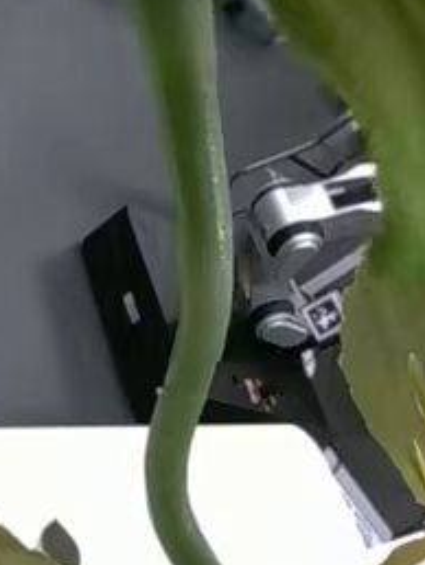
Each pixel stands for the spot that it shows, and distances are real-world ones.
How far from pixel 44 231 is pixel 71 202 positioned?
0.216 m

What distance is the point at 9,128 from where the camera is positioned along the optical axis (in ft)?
8.130

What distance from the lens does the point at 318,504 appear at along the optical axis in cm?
92.3

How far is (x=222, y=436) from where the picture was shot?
33.29 inches

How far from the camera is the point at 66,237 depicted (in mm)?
2373

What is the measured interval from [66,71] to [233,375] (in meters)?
1.307

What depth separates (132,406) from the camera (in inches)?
83.70

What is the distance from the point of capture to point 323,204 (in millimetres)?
2030

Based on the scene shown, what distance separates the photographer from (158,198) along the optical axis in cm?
298.6

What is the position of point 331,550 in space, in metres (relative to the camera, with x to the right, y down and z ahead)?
(0.126, 0.286, 0.885)

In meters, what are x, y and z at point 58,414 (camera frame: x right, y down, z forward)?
(-0.338, 0.295, 1.920)

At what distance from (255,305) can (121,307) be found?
362 mm

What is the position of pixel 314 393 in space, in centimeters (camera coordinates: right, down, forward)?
(31.6, 34.4, 262.8)

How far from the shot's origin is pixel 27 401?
1870 mm

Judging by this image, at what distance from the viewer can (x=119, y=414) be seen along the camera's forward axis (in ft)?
6.847
